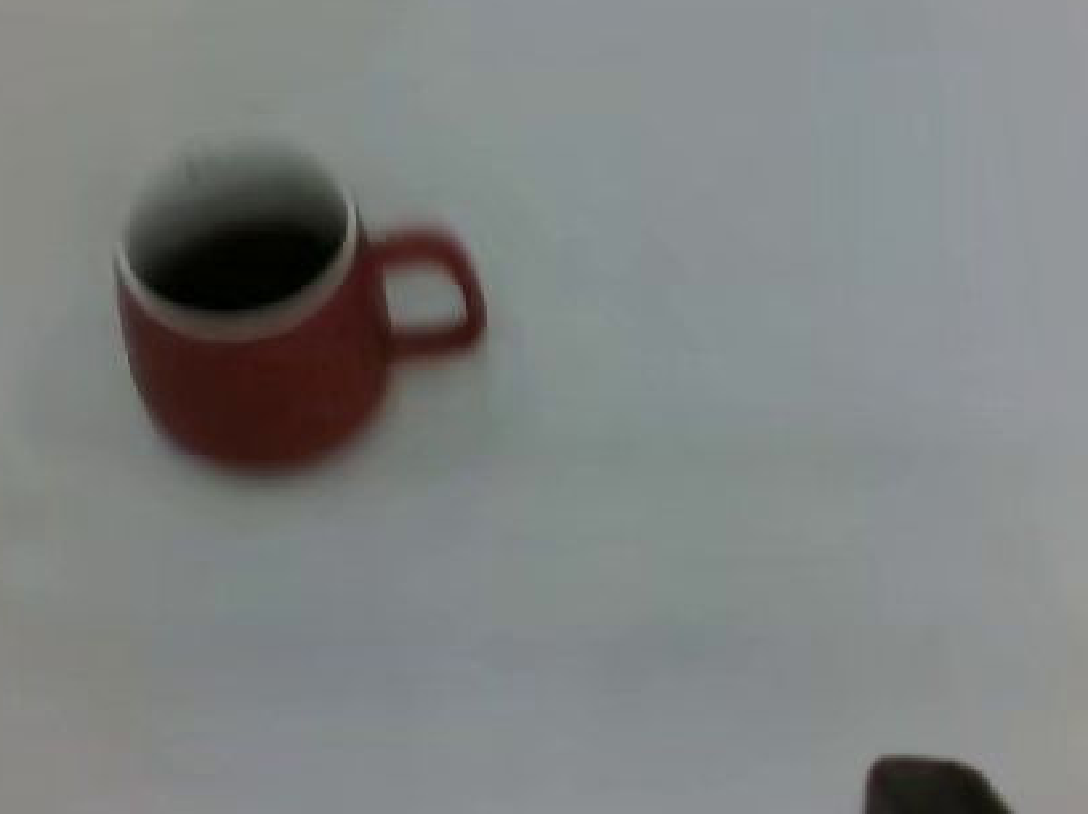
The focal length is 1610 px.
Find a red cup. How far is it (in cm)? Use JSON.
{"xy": [246, 373], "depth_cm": 53.6}
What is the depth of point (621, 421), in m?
0.616
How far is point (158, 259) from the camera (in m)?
0.552
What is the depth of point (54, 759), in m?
0.540
